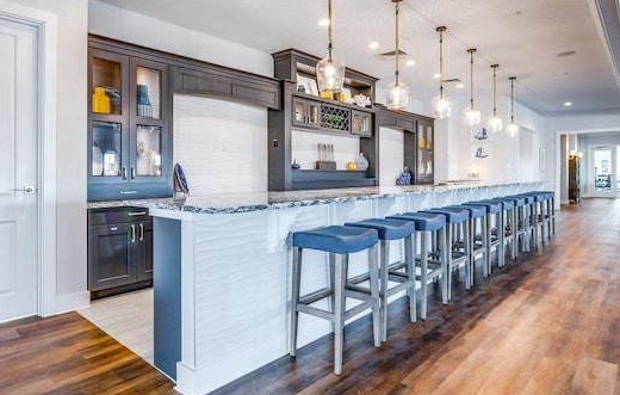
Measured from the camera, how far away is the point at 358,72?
6518mm

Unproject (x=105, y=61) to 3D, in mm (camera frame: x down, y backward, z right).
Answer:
(-1238, -3640, -1853)

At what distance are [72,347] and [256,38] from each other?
3.86 m

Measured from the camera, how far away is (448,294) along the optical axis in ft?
11.2

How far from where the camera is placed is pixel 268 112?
5421mm

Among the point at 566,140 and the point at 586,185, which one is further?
the point at 586,185

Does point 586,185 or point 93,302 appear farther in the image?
point 586,185

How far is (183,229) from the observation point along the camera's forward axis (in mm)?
2085

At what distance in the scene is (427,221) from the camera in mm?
3053

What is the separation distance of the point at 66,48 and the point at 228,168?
7.23 feet

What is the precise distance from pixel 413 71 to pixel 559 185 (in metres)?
8.77

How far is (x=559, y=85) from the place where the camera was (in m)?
7.47

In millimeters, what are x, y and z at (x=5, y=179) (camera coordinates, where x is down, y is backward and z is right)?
(-139, -3089, -2291)

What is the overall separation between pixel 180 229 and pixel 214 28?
334 centimetres

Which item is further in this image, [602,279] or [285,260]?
[602,279]

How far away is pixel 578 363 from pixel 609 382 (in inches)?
8.3

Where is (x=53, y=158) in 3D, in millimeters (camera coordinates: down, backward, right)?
(-315, -3213, -2024)

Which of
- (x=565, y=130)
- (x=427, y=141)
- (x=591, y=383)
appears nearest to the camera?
(x=591, y=383)

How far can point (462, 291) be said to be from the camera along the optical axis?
369 centimetres

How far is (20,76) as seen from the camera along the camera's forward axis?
3117 millimetres

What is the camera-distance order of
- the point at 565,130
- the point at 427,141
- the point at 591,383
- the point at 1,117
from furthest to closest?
1. the point at 565,130
2. the point at 427,141
3. the point at 1,117
4. the point at 591,383

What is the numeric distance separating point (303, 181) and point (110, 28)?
2993 mm

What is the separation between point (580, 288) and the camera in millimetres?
3726
